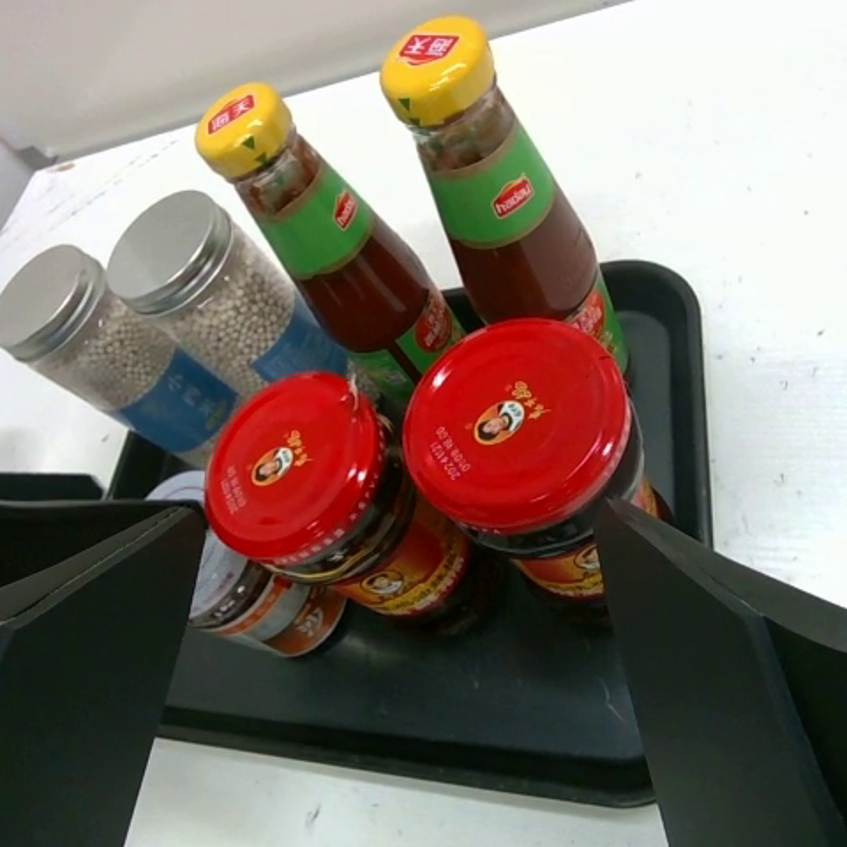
Operator: Estimate how far the tall bead jar seen at (57,318) sits to the left or right of the gripper tips.
Robot: 15.1 cm to the left.
